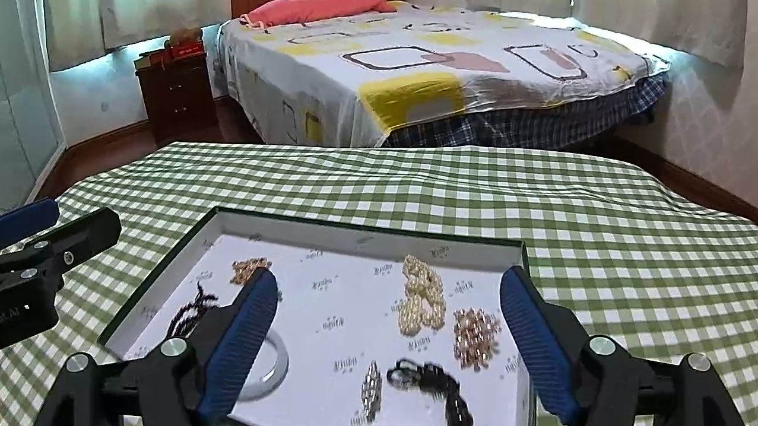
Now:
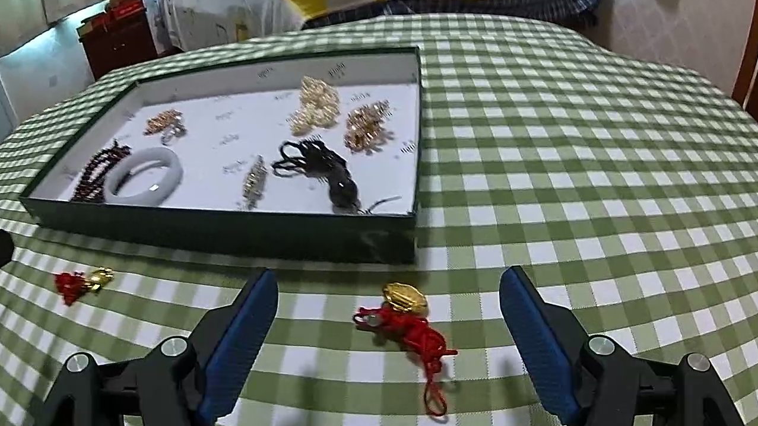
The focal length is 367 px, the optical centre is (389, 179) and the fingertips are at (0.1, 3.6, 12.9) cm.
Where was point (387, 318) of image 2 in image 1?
out of view
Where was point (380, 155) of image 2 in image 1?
[487, 372]
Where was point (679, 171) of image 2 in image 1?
[716, 350]
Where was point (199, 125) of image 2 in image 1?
[294, 290]
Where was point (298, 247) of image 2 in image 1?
out of view
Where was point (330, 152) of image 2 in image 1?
[447, 376]
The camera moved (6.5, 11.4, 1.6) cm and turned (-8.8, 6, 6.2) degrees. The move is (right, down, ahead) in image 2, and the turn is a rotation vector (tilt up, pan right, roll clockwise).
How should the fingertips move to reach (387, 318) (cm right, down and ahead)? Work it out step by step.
Same point in image 1: out of view, so can't triangulate
Estimated depth ≈ 14.7 cm
Right of the camera ≈ -0.1 cm
Down from the camera ≈ 5.9 cm
Offset = (right, down, depth) − fingertips = (-0.1, 5.9, 14.7) − (0.1, 3.6, 12.9) = (-0.2, 2.3, 1.8) cm
Between the fingers? no
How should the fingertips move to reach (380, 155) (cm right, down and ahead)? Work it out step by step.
Same point in image 1: (487, 372)
Lens distortion: too large to triangulate
Estimated depth ≈ 24.6 cm
Right of the camera = (x − centre x) × depth ÷ focal length = (380 − 389) × 24.6 ÷ 367 = -0.6 cm
Down from the camera = (y − centre y) × depth ÷ focal length = (155 − 179) × 24.6 ÷ 367 = -1.6 cm
Offset = (right, down, depth) − fingertips = (-0.6, -1.6, 24.6) − (0.1, 3.6, 12.9) = (-0.7, -5.2, 11.7) cm
Between the fingers? no
